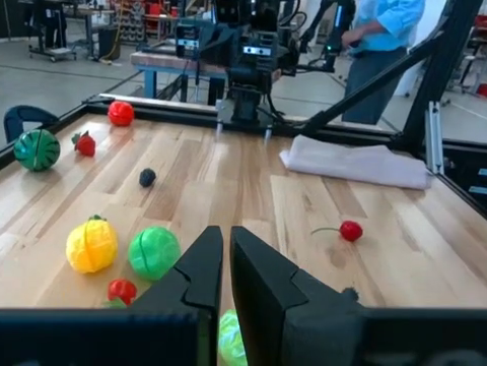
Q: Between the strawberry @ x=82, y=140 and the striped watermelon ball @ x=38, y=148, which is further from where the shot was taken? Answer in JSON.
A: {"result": "strawberry"}
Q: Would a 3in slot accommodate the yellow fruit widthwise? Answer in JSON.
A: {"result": true}
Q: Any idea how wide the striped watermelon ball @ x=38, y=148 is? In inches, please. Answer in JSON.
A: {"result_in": 2.2}
